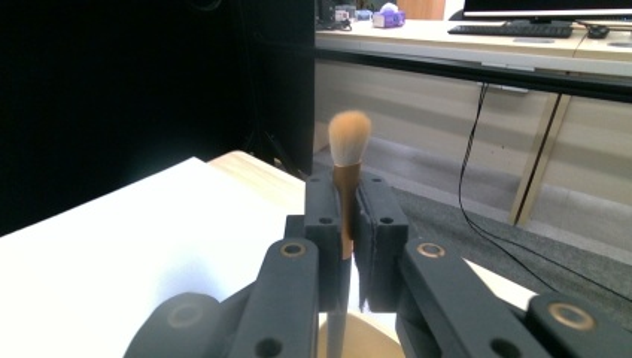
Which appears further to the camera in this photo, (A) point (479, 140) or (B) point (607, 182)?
(A) point (479, 140)

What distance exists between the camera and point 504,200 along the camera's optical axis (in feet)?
4.971

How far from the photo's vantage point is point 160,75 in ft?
4.011

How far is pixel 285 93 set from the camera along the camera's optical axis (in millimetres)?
1429

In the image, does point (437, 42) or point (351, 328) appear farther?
point (437, 42)

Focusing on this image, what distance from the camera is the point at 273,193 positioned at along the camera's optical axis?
576 mm

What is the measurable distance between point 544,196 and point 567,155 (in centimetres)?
35.9

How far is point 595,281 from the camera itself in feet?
3.880

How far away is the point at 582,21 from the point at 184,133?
5.432 feet

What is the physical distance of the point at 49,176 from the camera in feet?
3.379

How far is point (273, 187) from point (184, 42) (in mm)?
980

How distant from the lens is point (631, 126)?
1.018 metres

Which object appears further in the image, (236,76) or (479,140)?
(236,76)

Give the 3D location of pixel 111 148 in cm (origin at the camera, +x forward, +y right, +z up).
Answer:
(114.6, -72.8, 10.6)

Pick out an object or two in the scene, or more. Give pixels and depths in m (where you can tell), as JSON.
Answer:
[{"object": "makeup brush", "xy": [348, 160]}, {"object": "tan cup", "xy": [373, 336], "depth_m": 0.212}, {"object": "white table", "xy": [112, 246], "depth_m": 0.448}]

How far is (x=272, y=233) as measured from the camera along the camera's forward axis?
1.498 ft

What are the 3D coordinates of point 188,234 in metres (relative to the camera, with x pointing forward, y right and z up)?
(0.462, -0.181, -0.081)

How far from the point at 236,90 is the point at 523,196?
1.344 m
